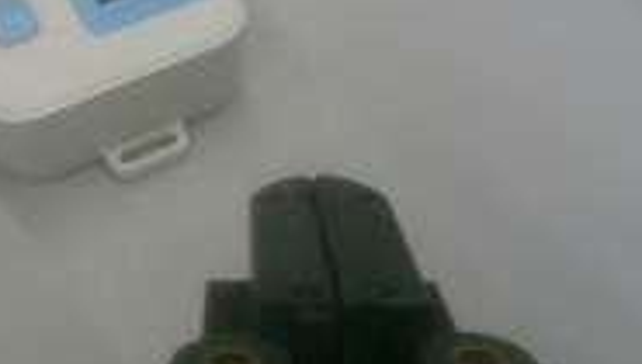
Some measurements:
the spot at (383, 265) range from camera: 9.0 centimetres
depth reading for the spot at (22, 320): 17.2 centimetres
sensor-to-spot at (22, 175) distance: 18.6 centimetres
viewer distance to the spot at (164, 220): 18.9 centimetres
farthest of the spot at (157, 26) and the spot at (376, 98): the spot at (376, 98)
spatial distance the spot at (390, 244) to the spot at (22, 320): 11.2 centimetres
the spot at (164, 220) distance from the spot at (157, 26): 4.9 centimetres
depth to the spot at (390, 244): 9.6 centimetres
